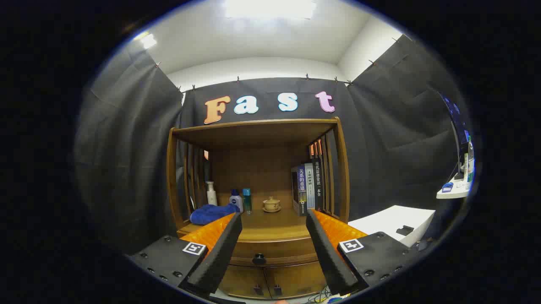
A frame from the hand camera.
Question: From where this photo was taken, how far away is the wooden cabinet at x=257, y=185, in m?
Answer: 0.706

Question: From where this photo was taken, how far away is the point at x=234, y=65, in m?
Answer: 1.499

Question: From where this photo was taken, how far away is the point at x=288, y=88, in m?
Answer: 1.230

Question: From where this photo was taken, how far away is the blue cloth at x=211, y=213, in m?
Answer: 0.425

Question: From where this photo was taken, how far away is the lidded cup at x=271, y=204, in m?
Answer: 0.615

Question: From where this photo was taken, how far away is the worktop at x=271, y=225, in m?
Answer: 0.447

